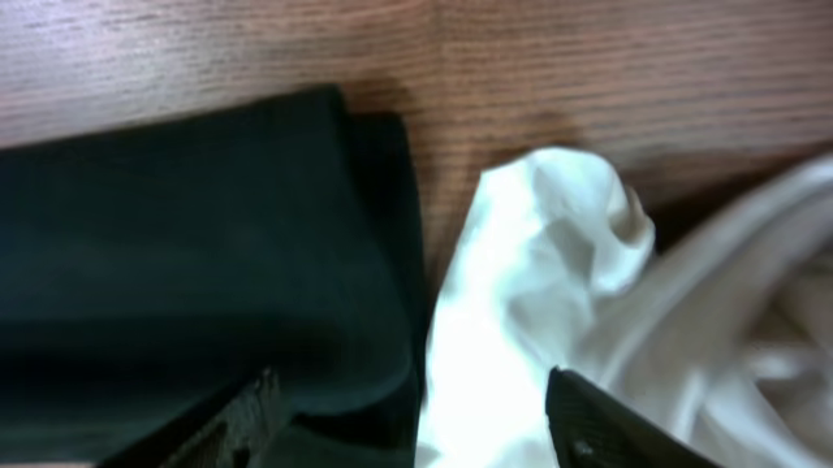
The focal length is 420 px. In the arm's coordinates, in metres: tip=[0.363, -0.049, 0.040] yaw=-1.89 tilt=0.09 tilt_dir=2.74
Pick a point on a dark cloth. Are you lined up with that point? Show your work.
Dark cloth: at (212, 241)
Where the gripper would land: (414, 275)
Gap right in the image: about -0.061 m
Gap up in the image: about 0.012 m
Image right, in the arm's axes = (cos(yaw), sin(yaw)) = (cos(-1.89), sin(-1.89)) = (-0.314, -0.949)
Image up, in the arm's axes = (-sin(yaw), cos(yaw)) = (0.949, -0.314)
Move = gap right * image right + gap up * image up = -0.061 * (-0.314, -0.949) + 0.012 * (0.949, -0.314) = (0.031, 0.054) m
Target = tip + move = (0.363, -0.049) + (0.031, 0.054) = (0.394, 0.005) m
Length of the move = sqrt(0.031^2 + 0.054^2) = 0.062 m
Lined up (within 0.02 m)? 0.062 >= 0.02, so no
